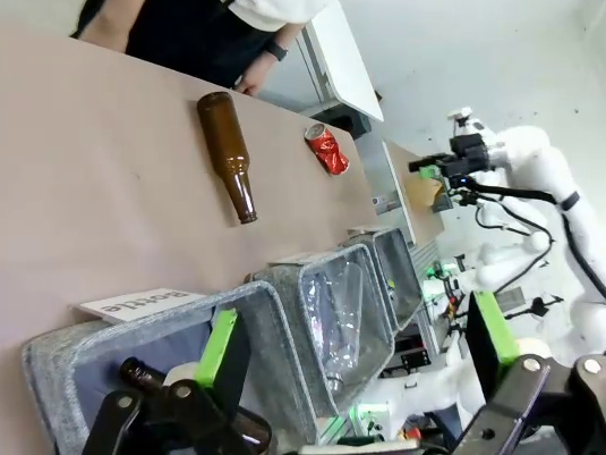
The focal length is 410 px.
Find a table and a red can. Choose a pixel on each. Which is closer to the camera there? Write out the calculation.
Table: at (49, 137), depth ~ 34.7 cm
Red can: at (326, 149), depth ~ 90.4 cm
Depths: 34.7 < 90.4
Closer: table
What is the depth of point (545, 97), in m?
3.215
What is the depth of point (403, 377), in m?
1.034
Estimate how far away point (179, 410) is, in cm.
8.7
